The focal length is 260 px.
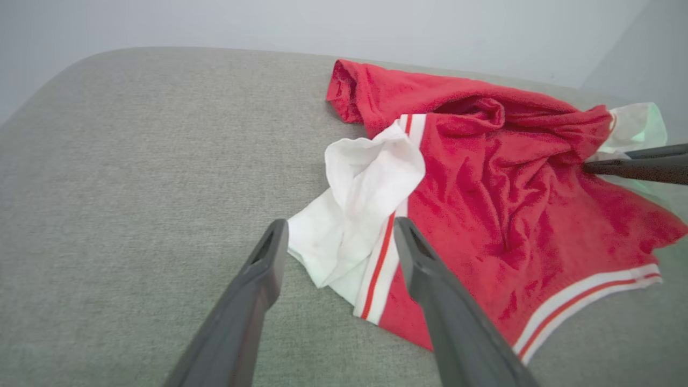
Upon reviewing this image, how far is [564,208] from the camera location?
222 millimetres

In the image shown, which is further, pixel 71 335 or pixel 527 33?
pixel 527 33

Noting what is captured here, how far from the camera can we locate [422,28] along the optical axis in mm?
514

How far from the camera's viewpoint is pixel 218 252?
6.71 inches

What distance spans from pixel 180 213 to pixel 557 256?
0.914ft

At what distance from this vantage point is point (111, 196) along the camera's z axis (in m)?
0.185

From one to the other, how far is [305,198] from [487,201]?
0.452 feet

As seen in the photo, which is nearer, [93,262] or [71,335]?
[71,335]

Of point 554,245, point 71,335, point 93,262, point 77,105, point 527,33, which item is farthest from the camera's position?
point 527,33

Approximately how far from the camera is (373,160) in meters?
0.179

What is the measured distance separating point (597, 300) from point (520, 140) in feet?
0.446

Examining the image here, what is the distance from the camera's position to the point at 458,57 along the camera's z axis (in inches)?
22.54

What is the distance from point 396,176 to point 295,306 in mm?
102

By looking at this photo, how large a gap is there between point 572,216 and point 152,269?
32.2cm

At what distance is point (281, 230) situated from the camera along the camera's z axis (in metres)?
0.092

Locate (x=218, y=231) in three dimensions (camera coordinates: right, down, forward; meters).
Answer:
(-0.084, 0.032, 0.179)

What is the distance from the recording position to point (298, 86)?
0.971 ft

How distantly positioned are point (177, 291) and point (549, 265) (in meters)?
0.255

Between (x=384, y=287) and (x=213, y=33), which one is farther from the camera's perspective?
(x=213, y=33)

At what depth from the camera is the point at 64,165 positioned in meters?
0.199

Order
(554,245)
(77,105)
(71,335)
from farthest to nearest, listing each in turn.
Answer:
(77,105)
(554,245)
(71,335)

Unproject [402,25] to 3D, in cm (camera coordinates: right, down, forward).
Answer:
(11.9, -31.1, 50.5)

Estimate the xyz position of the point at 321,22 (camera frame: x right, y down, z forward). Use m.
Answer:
(-0.038, -0.298, 0.477)
